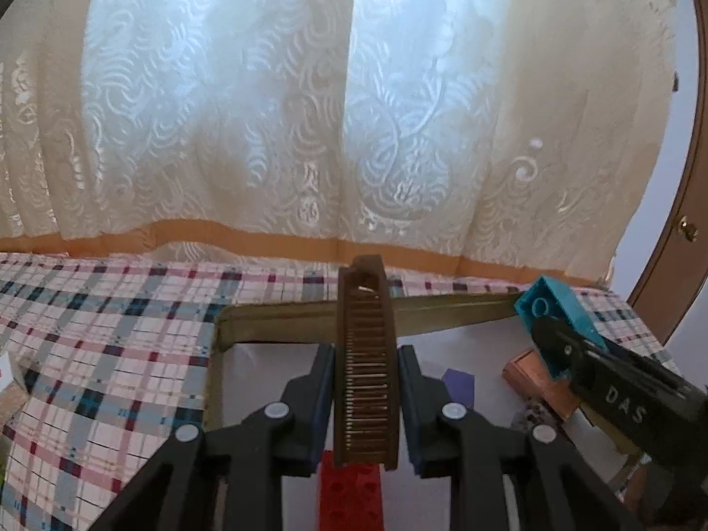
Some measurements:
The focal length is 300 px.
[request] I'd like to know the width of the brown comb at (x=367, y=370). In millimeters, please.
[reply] 23
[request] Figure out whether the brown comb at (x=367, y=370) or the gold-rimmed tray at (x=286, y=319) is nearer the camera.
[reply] brown comb
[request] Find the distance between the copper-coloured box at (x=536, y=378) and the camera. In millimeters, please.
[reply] 211
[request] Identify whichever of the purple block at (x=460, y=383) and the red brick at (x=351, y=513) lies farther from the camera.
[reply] purple block
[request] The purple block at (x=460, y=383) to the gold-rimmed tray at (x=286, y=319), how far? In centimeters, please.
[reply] 12.4
